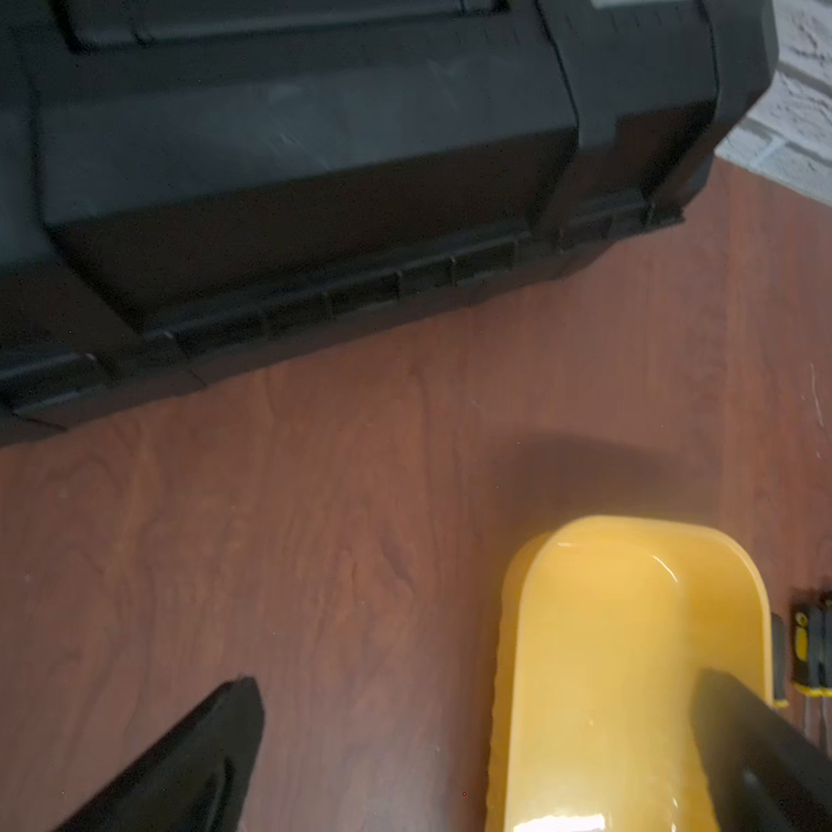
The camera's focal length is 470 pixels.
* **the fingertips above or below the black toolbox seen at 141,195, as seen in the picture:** Below.
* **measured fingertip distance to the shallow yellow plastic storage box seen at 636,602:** 26.9 cm.
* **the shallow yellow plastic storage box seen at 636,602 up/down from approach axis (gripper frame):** Down by 16.6 cm.
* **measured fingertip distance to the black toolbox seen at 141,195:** 14.6 cm.
